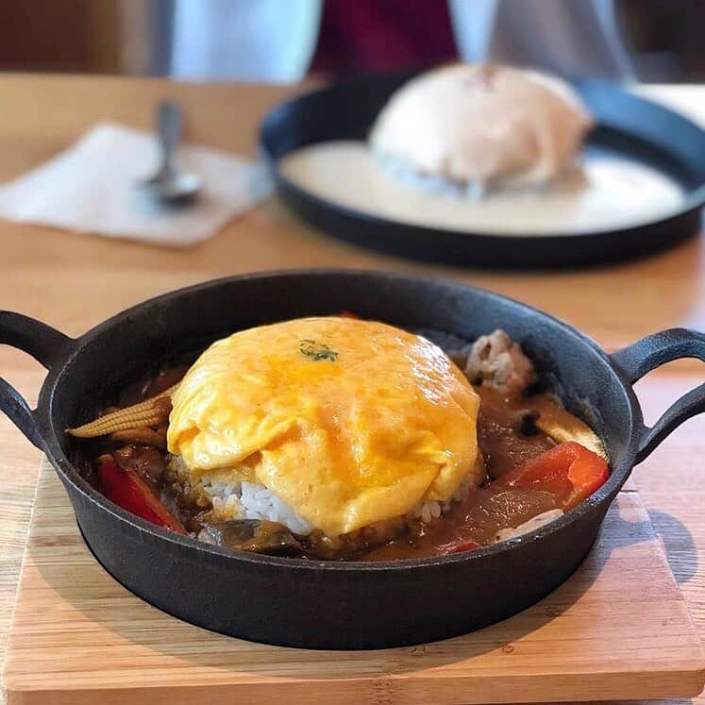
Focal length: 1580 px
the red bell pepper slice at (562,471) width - 1.0 in
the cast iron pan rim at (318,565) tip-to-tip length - 7.6 in
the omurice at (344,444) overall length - 7.4 in
